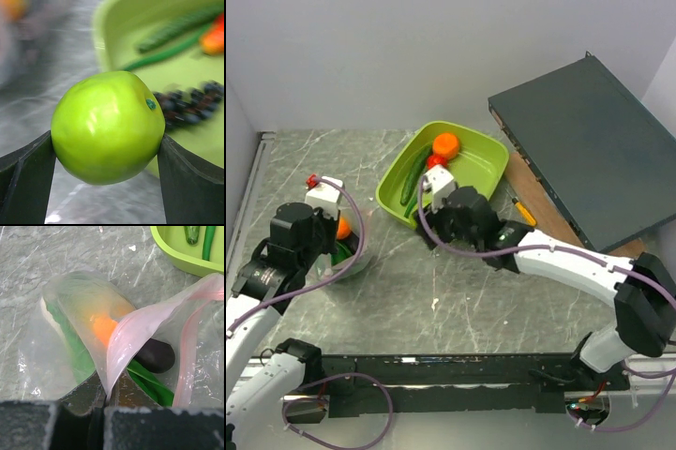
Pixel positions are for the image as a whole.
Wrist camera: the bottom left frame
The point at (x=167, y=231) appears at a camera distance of 14.3 in.
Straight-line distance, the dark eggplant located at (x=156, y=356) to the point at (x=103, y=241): 9.5 in.
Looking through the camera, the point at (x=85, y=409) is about 2.8 in away.
